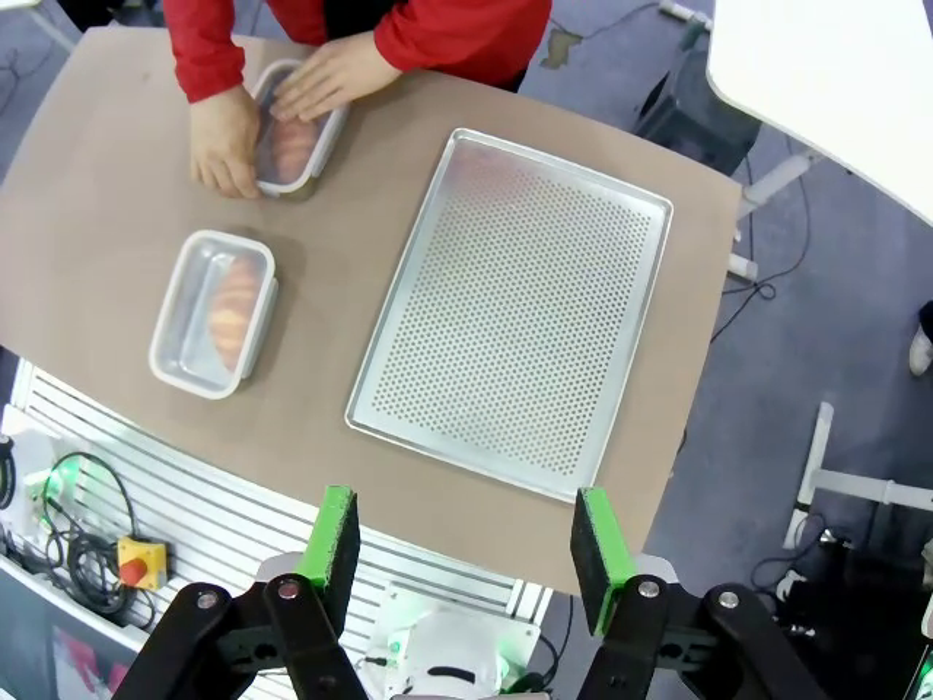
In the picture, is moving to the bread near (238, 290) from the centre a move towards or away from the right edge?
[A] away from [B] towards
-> [A]
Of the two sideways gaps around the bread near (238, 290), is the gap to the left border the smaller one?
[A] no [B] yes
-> [B]
